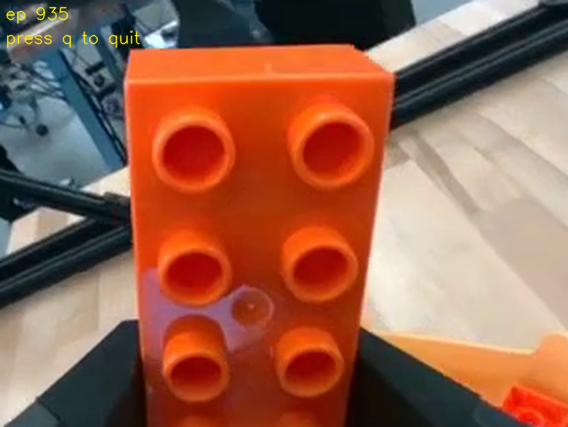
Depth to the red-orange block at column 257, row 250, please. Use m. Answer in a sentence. It's about 0.080 m away.
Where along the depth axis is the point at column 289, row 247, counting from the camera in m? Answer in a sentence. I'd estimate 0.079 m.
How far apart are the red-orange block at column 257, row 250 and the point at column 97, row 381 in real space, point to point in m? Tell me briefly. Around 0.027 m, point to point.
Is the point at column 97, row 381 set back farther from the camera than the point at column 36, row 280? No
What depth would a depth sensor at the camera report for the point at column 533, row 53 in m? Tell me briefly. About 0.626 m.
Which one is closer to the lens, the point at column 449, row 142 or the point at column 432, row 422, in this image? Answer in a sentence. The closer one is the point at column 432, row 422.
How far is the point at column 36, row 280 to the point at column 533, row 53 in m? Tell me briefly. Looks like 0.553 m.
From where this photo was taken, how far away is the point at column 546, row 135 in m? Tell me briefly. Depth: 0.543 m.
